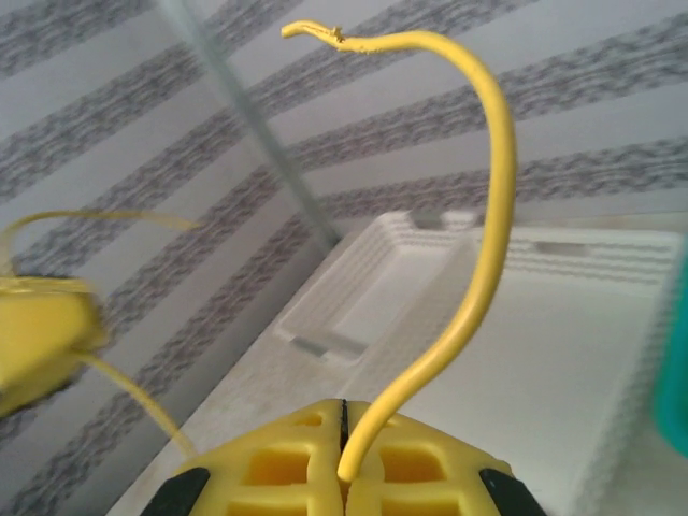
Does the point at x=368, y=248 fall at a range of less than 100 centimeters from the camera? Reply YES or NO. YES
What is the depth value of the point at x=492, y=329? 53.7 centimeters
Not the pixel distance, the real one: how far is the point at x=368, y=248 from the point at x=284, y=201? 28.3 centimeters
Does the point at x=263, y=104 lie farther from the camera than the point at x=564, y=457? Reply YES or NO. YES
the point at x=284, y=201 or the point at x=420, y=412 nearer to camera the point at x=420, y=412
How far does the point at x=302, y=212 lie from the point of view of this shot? 97.9 centimeters
